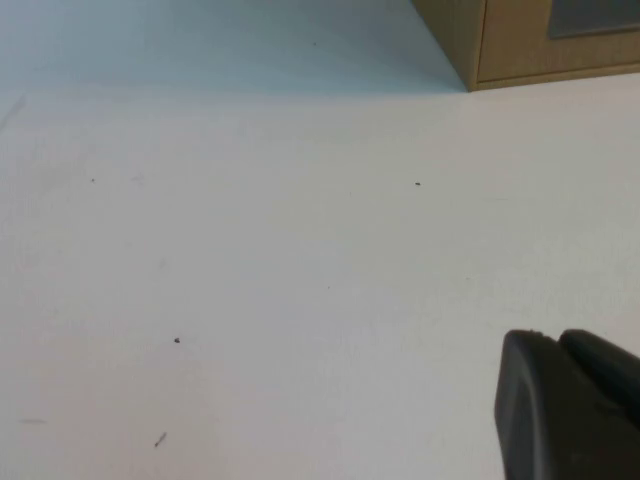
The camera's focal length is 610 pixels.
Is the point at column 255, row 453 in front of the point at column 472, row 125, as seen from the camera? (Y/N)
Y
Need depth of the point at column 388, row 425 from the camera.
0.205 m
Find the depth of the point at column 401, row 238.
0.274 m
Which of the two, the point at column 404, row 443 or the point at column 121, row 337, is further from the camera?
the point at column 121, row 337
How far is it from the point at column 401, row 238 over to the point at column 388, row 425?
0.095 m
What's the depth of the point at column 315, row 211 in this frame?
0.292 m
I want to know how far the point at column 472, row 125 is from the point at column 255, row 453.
0.221 m
